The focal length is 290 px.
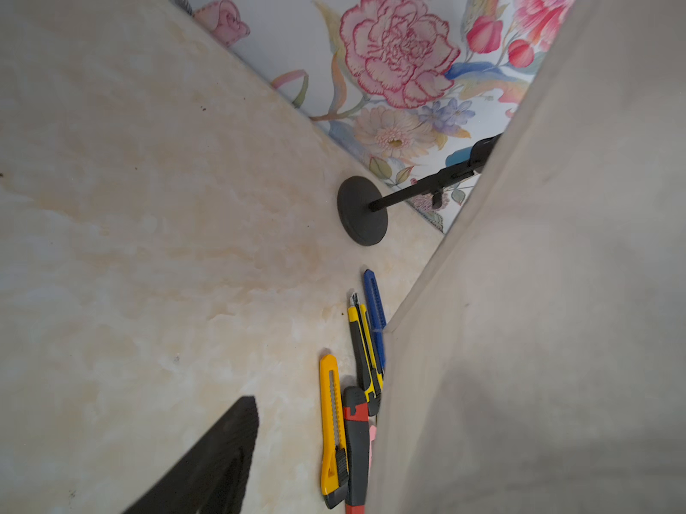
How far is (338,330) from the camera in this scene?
403 mm

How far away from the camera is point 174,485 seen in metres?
0.066

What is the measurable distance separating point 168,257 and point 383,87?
33.2 cm

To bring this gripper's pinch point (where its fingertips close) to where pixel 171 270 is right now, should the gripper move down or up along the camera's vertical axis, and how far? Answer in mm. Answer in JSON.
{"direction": "up", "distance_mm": 37}

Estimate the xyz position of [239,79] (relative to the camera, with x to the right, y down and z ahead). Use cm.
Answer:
(-12.7, -20.8, 36.7)

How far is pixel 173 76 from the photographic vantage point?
31.5 cm

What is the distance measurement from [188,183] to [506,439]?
1.068 feet

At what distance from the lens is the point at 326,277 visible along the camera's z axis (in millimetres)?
408

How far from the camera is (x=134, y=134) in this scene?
280mm

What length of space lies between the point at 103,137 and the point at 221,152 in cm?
10.0

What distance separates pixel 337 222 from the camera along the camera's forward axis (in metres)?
0.442

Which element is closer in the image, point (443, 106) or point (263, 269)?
point (263, 269)

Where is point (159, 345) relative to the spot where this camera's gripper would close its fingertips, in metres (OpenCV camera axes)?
(-0.164, 0.022, 0.168)

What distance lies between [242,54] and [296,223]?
0.722 feet

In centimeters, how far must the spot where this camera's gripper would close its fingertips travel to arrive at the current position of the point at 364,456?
33.6

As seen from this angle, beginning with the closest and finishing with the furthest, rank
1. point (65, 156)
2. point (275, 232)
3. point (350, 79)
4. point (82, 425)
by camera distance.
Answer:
1. point (82, 425)
2. point (65, 156)
3. point (275, 232)
4. point (350, 79)

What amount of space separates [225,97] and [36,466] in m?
0.342

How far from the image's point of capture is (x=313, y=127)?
43.9 centimetres

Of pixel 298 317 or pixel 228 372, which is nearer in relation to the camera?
pixel 228 372

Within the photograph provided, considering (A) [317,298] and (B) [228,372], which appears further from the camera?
(A) [317,298]

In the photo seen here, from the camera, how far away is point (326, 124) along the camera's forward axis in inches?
18.55

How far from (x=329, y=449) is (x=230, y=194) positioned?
297 mm

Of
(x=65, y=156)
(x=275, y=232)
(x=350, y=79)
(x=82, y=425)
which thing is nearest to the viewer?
(x=82, y=425)

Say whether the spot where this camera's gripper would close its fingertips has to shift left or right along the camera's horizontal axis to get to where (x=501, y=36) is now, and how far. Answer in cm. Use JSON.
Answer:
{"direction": "right", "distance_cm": 17.7}

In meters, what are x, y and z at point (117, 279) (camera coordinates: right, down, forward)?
(-0.183, 0.017, 0.253)

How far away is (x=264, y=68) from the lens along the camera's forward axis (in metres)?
0.399

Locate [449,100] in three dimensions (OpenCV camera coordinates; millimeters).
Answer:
(154, -211, 398)
